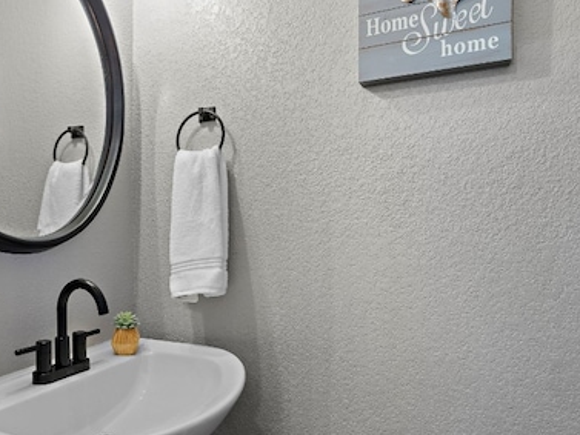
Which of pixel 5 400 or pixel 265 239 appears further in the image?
pixel 265 239

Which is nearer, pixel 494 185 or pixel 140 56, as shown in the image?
pixel 494 185

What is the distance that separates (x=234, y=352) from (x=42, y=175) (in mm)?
689

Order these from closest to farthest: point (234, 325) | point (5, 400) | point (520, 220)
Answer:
point (5, 400)
point (520, 220)
point (234, 325)

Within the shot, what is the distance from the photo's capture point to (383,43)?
135cm

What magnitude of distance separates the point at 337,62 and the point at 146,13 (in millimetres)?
625

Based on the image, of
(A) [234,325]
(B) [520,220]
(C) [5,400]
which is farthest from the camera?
(A) [234,325]

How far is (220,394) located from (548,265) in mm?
759

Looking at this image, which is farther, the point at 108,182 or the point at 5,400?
the point at 108,182

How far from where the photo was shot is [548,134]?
1.24 metres

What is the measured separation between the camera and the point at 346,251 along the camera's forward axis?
137cm

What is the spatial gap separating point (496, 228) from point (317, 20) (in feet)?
2.21

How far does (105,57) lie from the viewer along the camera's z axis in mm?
1483

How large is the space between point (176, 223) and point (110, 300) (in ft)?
1.00

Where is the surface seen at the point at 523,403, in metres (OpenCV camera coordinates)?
(0.51, 0.41, 1.24)

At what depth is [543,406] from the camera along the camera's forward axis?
4.03 ft

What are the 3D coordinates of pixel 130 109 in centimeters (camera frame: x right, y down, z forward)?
(-49, -33, 161)

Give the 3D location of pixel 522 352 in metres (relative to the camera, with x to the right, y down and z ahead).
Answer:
(0.50, 0.30, 1.24)

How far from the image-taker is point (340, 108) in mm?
1393

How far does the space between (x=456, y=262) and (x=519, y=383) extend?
29cm

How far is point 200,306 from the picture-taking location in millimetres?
1514

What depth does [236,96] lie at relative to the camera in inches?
58.7

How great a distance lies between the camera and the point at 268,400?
56.8 inches
